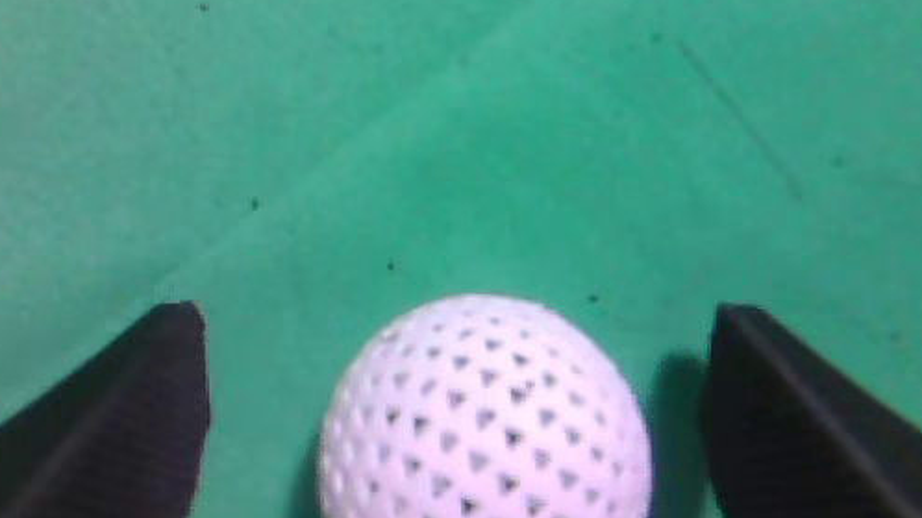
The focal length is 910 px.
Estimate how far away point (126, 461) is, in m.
0.093
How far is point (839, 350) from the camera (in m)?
0.140
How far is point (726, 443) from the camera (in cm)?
11.3
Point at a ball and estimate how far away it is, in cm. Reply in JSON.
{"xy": [482, 448], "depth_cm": 9.5}
